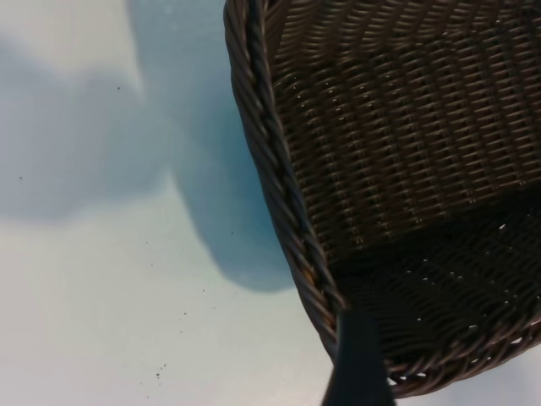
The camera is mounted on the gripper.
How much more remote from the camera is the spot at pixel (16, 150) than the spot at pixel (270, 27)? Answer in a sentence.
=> The distance from the camera to the spot at pixel (16, 150) exceeds that to the spot at pixel (270, 27) by 5 cm.
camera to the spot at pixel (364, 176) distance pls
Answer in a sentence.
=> The distance from the camera to the spot at pixel (364, 176) comes out to 30 cm.
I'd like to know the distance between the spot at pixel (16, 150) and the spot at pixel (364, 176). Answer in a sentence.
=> The 3D distance between the spot at pixel (16, 150) and the spot at pixel (364, 176) comes to 22 cm.
